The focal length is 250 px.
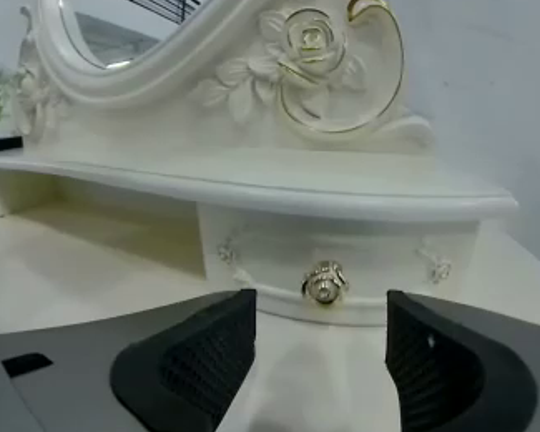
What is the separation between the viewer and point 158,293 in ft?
0.613

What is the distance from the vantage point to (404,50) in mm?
158

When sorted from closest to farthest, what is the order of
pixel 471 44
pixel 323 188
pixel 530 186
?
pixel 323 188 < pixel 471 44 < pixel 530 186

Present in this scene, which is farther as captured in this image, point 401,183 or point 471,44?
point 471,44

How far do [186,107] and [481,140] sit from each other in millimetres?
304

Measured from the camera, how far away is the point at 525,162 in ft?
0.559

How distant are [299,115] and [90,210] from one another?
0.295 m

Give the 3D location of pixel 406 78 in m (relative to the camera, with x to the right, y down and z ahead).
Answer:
(0.111, -0.112, 0.167)

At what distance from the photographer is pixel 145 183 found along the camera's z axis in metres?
0.136

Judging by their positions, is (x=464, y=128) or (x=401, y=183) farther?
(x=464, y=128)

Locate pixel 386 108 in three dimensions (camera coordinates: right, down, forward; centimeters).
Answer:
(9.7, -8.9, 18.3)

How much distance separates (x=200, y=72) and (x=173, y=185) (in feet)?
0.542

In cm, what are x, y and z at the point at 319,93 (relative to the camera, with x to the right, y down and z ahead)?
(4.2, -10.7, 19.9)

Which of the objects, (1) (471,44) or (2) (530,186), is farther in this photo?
(2) (530,186)

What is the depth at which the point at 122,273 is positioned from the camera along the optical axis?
0.674 ft

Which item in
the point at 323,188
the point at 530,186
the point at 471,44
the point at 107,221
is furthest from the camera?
the point at 107,221

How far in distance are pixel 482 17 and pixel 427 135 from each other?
0.430ft

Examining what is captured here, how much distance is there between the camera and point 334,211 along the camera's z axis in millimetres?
98

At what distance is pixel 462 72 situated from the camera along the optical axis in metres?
0.161

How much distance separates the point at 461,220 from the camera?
3.56 inches

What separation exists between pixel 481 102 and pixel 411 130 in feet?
0.262

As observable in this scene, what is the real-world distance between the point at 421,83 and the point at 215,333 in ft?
0.782

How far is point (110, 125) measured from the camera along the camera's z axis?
282mm
